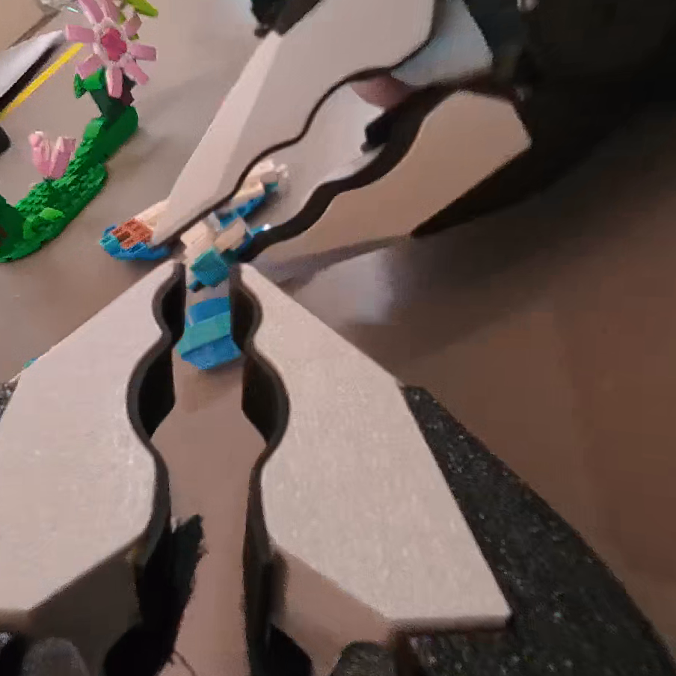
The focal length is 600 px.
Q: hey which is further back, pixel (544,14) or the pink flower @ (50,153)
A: I'd go with the pink flower @ (50,153).
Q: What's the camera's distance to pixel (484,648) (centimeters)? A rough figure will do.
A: Approximately 7cm.
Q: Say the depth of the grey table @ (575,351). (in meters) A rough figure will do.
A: It's about 0.19m away.
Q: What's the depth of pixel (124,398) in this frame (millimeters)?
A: It's roughly 87mm from the lens.
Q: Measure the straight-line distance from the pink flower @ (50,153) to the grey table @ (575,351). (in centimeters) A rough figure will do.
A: About 30cm, straight-line.
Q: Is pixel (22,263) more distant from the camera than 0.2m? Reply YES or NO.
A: YES
